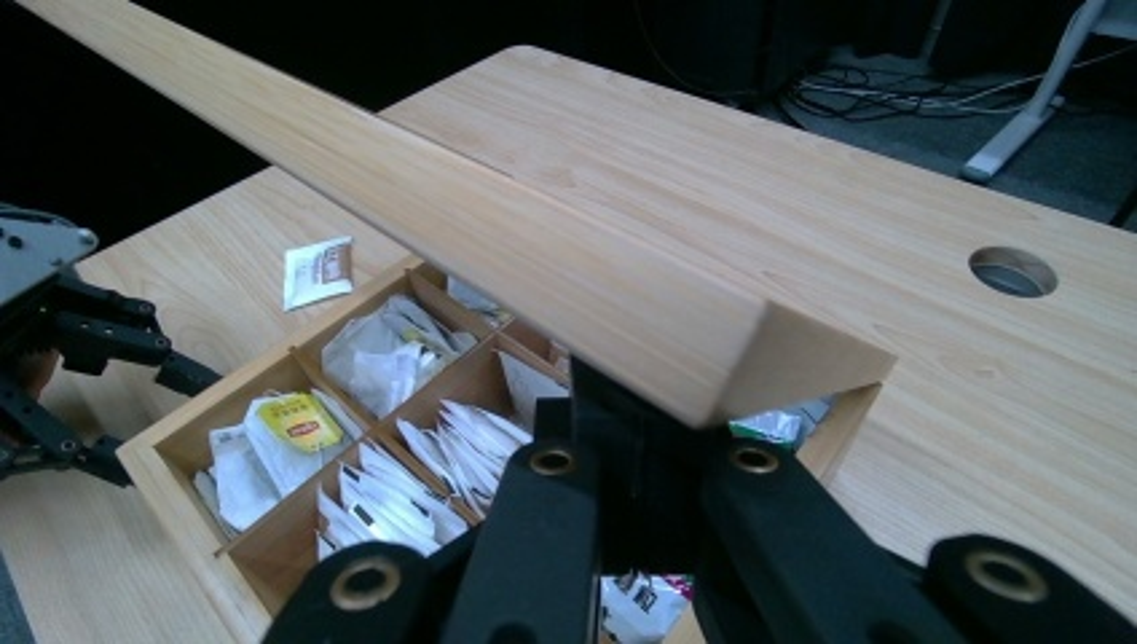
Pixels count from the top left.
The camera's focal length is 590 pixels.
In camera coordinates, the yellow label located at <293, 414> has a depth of 26cm.
